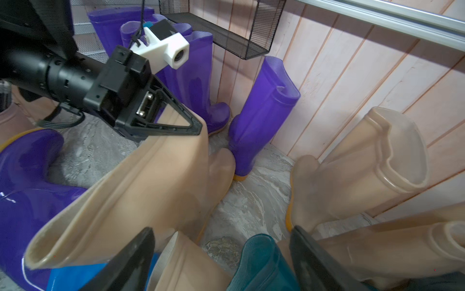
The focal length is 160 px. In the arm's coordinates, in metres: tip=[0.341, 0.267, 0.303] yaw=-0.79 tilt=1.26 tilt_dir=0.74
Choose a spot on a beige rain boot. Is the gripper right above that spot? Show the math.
Beige rain boot: pixel (156, 181)
Spot straight below the gripper: (208, 276)
Offset right in the picture ≈ -0.065 m
Offset up in the picture ≈ 0.061 m
Picture right, in the arm's axes = (cos(yaw), sin(yaw)) = (cos(-0.79), sin(-0.79)) = (0.704, -0.710)
Picture up, in the arm's axes = (-sin(yaw), cos(yaw)) = (0.710, 0.704)
Move = offset right · picture right + offset up · picture up = -0.065 · (0.704, -0.710) + 0.061 · (0.710, 0.704) = (-0.002, 0.089) m
Target = tip + move = (0.341, 0.267) + (-0.002, 0.089) = (0.339, 0.356) m
Distance to move = √((-0.002)² + 0.089²) = 0.089 m
Lined up (within 0.02 m)? 0.089 ≥ 0.02, so no
